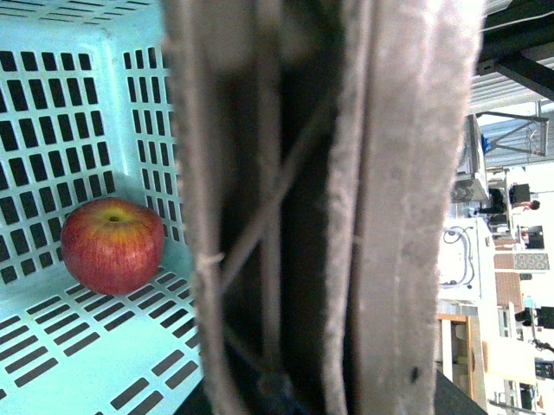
- How far does the camera sit from the apple @ (112, 245)? Tell me briefly.
- Maybe 25.5 cm.
- Which is more close to camera, pixel (63, 281) or pixel (64, 399)? Tell me briefly.
- It's pixel (64, 399).
- Say the depth of pixel (61, 214). Tell me briefly.
- 28.4 cm, roughly.
- Pixel (115, 290) — depth? Tell me briefly.
- 26.9 cm or so.
- How far does the camera sit from pixel (30, 213)? Tell me briefly.
- About 26.5 cm.
- In this picture, how far from the camera is pixel (116, 376)? Tell me briefly.
- I'd say 22.3 cm.
- Range to pixel (90, 98)? Tell me briefly.
- 27.7 cm, roughly.
